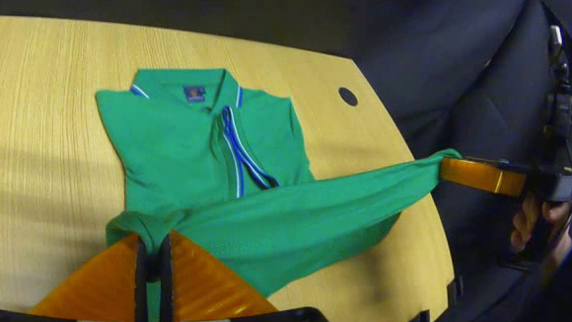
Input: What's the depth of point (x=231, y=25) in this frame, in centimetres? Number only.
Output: 51.5
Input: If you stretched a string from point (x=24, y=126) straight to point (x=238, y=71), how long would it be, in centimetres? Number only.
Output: 36.7
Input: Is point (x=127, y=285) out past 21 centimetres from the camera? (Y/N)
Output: N
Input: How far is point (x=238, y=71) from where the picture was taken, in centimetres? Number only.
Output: 52.8
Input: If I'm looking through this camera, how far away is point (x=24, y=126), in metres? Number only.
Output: 0.267
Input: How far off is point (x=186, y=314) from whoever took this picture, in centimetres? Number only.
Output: 8.8
